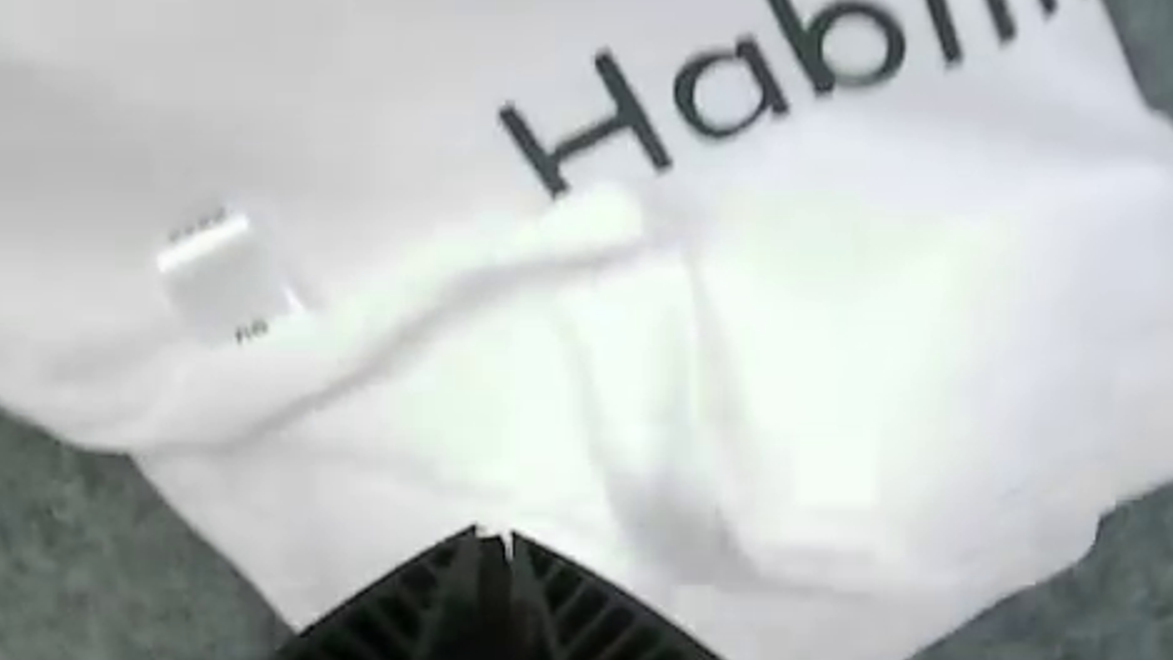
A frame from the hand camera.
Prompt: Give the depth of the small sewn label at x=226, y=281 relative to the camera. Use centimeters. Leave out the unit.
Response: 17.7

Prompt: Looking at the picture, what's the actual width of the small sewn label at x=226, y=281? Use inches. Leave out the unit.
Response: 0.7

